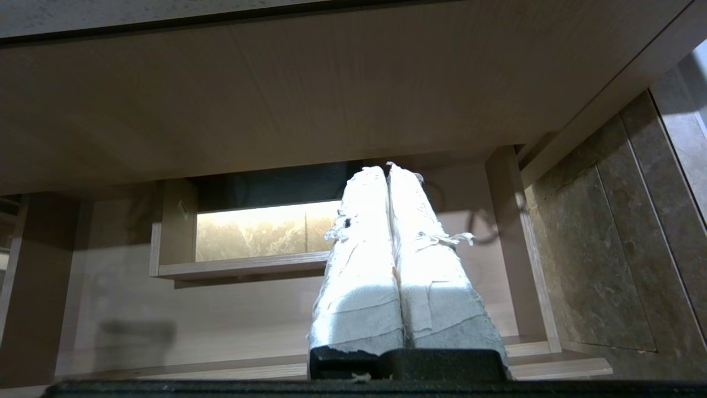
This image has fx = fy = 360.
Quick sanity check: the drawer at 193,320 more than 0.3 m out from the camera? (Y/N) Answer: Y
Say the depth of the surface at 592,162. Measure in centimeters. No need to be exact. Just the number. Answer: 58
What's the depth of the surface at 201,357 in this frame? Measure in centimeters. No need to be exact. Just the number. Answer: 67
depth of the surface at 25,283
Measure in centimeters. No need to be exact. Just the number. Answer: 64
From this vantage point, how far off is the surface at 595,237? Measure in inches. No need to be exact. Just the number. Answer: 23
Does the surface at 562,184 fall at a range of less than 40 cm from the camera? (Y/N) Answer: N
